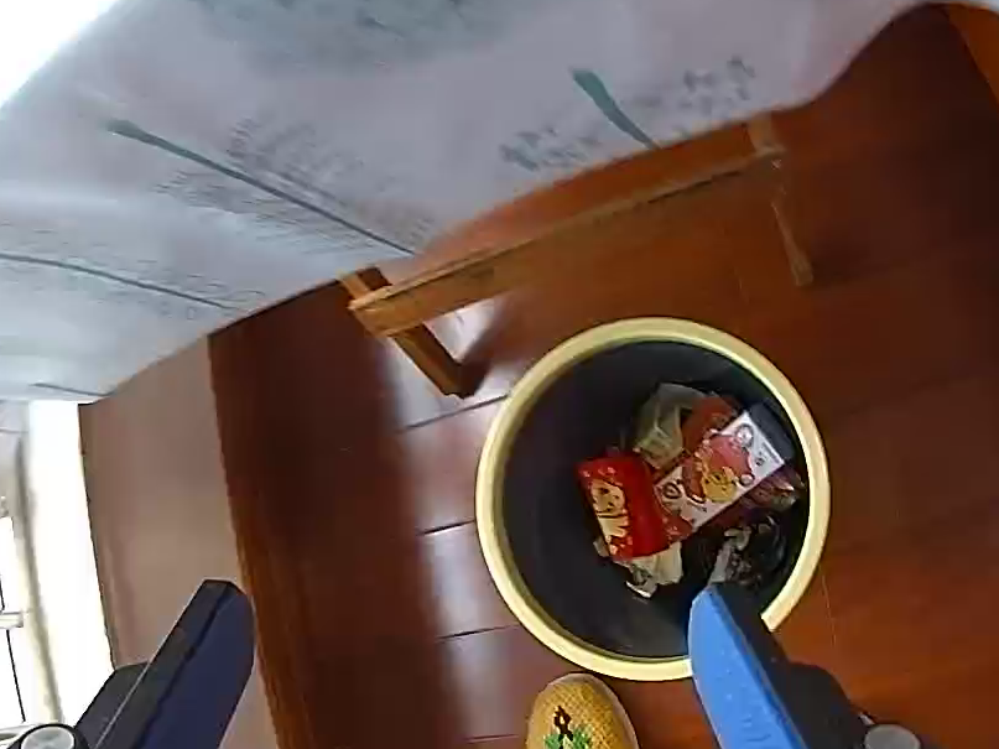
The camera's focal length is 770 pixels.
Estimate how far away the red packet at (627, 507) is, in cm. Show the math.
True size ≈ 9.4 cm
Opposite edges: (607, 454), (645, 555)
Size in pixels = √((645 − 607)² + (555 − 454)²) = 108 px
Distance = focal length × true size / size in pixels = 770 × 9.4 / 108 = 67.0 cm
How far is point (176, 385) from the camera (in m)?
0.92
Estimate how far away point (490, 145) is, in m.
0.21
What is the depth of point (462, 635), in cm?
84.9
